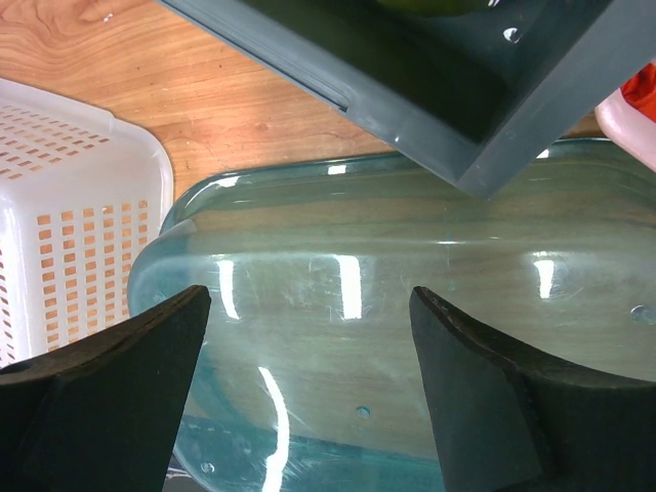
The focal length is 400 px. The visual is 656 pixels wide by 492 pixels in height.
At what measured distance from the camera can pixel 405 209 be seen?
19.9 cm

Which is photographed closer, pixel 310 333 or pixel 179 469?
pixel 310 333

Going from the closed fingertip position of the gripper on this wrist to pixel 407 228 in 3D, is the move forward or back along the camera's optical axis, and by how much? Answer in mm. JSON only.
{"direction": "forward", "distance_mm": 32}

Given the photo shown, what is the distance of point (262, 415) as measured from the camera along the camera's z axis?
246mm

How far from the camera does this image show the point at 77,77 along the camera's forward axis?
314 mm

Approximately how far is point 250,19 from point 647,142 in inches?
6.09

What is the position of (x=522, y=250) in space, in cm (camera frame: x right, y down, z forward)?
(8.1, 0.3, 16.3)

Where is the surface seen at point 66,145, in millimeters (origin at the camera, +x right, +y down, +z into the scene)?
(-189, -72, 288)

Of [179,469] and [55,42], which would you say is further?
[179,469]

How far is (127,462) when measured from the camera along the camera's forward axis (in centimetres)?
9.0

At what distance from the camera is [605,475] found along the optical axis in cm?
5.2

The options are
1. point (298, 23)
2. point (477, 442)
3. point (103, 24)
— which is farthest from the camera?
point (103, 24)

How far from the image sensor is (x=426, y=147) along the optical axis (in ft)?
0.51

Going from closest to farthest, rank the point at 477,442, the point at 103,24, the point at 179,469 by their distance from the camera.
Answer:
the point at 477,442 < the point at 103,24 < the point at 179,469

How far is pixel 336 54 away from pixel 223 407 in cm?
22.0

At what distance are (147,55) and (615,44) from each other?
0.976 ft

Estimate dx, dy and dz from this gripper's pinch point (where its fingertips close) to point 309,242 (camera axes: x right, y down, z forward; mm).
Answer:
(-1, -20, 46)

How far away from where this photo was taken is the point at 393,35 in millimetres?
201

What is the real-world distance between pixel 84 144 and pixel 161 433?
0.855ft

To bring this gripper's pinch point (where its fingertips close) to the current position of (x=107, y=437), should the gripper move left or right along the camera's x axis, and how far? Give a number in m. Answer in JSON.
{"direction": "left", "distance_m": 0.039}

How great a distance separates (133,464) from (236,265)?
0.12 m

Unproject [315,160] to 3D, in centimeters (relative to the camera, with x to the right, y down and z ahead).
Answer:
(-0.7, -5.6, 26.7)

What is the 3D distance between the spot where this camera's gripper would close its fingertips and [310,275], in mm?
48

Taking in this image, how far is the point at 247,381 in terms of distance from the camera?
0.24 m

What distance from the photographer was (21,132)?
0.30 m

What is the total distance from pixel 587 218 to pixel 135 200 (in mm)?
302

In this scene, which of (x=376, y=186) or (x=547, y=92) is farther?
(x=376, y=186)
